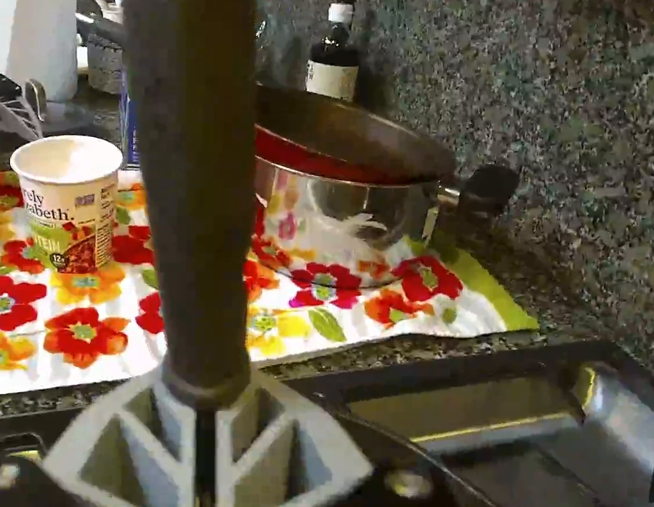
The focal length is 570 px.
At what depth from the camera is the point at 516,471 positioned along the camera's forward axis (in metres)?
0.320

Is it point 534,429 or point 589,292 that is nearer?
point 534,429

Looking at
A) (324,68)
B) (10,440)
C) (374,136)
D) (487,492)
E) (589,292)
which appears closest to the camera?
(10,440)

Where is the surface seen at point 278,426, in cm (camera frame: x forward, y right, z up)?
(9.0, -0.7, -2.7)

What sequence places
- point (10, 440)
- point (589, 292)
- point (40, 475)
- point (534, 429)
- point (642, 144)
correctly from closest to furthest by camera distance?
point (40, 475) < point (10, 440) < point (534, 429) < point (642, 144) < point (589, 292)

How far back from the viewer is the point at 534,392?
39.6 centimetres

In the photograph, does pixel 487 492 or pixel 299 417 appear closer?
pixel 299 417

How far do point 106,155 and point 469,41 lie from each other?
0.433m

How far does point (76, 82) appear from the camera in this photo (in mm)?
903

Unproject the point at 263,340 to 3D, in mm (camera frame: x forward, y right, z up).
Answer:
(411, -43, -64)

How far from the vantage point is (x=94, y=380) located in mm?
344

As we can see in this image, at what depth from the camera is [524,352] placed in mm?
420

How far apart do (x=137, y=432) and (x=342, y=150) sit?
49.3 cm

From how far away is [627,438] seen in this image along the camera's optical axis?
379 mm

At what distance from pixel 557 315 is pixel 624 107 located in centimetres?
18.6

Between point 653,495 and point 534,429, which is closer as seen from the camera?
point 653,495

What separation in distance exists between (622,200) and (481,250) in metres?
0.149

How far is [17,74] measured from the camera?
29.77 inches

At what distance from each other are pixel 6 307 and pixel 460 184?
37.5cm

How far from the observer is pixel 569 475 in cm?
32.3

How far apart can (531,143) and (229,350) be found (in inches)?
21.90

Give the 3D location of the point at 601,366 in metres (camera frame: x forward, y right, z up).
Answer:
(0.426, 0.198, -0.082)

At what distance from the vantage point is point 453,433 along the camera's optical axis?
35.0 cm
